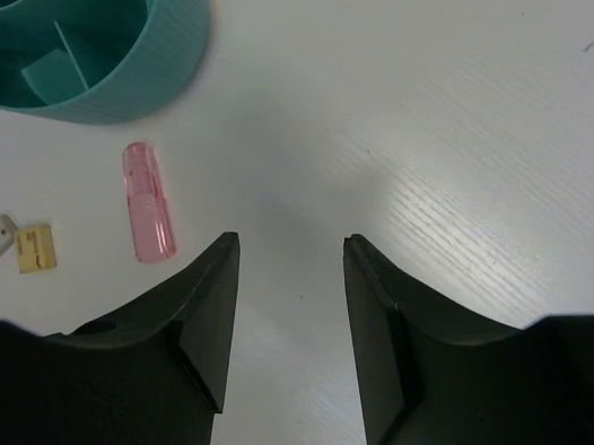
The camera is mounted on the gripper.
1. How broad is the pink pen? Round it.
Approximately 3 centimetres.
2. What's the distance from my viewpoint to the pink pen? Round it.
31 centimetres from the camera.
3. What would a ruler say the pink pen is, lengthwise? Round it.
I'd put the pink pen at 8 centimetres.
